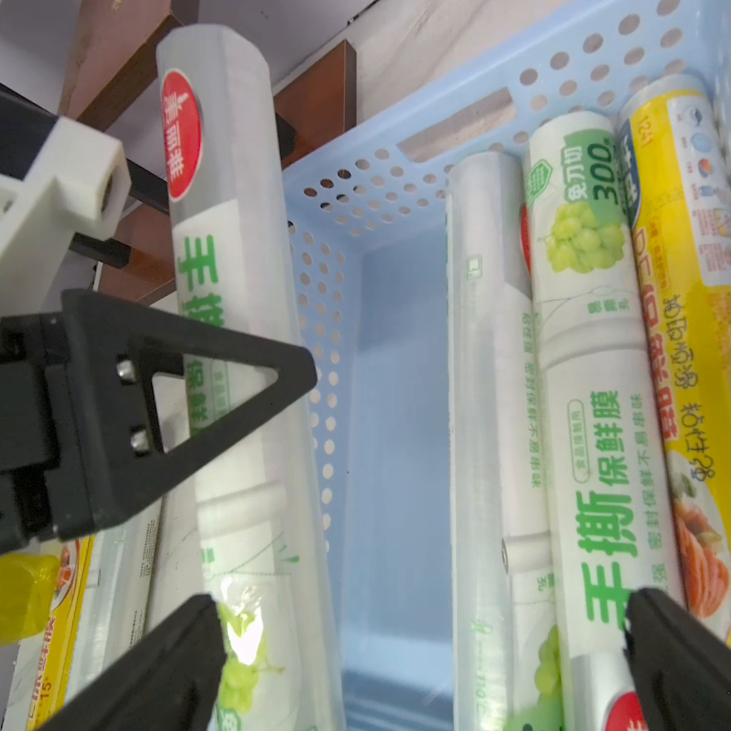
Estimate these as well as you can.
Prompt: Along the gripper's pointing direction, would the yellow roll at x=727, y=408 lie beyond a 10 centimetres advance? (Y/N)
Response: N.

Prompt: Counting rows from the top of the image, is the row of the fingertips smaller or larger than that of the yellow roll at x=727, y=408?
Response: Larger.

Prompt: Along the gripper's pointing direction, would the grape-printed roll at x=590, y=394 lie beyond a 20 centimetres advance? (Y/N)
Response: N.

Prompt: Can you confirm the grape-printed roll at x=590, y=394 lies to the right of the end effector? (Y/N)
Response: Y.

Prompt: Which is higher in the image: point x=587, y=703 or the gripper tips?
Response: The gripper tips.

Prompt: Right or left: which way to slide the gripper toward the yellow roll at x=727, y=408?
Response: Right.

